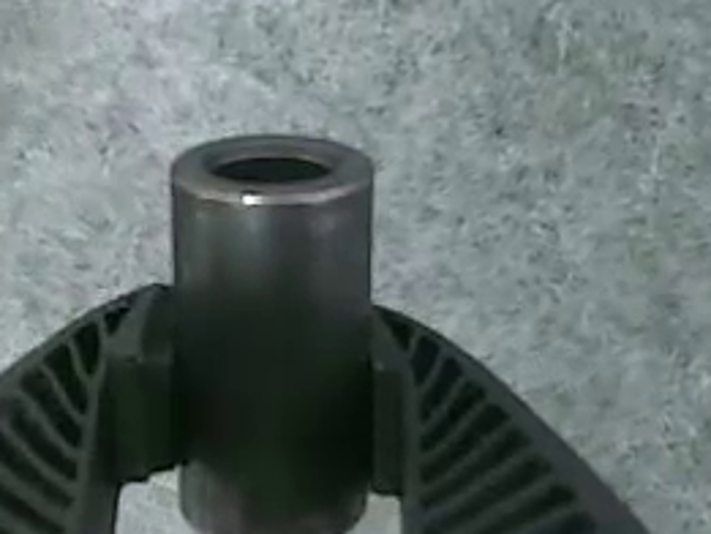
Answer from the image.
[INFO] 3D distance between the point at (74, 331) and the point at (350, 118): 0.124m
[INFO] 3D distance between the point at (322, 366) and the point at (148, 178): 0.133m
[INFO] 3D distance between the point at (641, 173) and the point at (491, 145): 0.028m
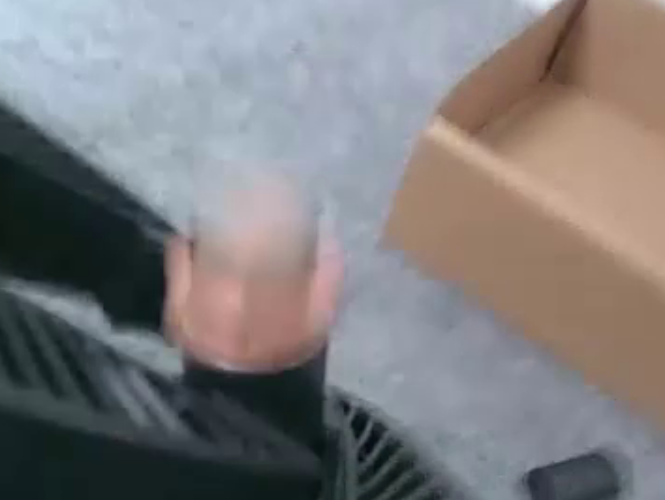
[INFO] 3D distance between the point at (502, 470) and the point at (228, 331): 0.231m
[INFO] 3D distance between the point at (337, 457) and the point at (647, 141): 0.399m
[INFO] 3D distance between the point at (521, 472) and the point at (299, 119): 0.197m
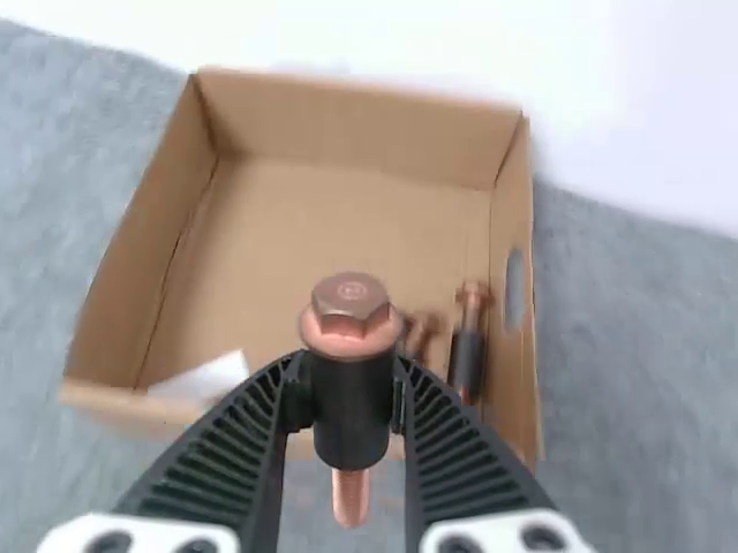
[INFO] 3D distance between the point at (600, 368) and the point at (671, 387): 0.041m
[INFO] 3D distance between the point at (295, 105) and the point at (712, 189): 0.263m
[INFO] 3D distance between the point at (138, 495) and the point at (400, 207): 0.274m
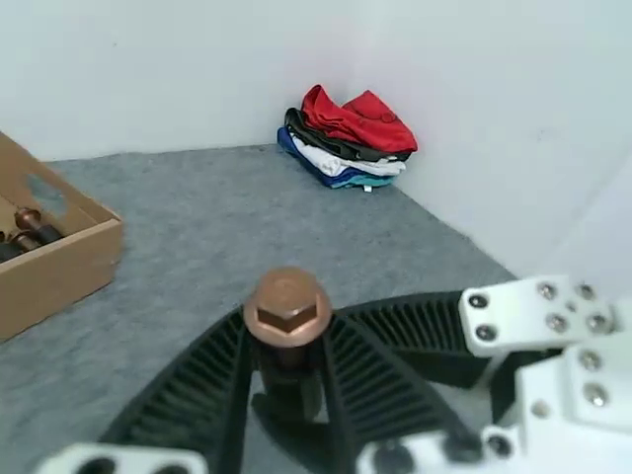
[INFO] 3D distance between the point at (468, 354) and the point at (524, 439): 0.032m
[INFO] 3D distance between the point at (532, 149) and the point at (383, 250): 0.257m
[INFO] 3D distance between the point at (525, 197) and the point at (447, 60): 0.236m
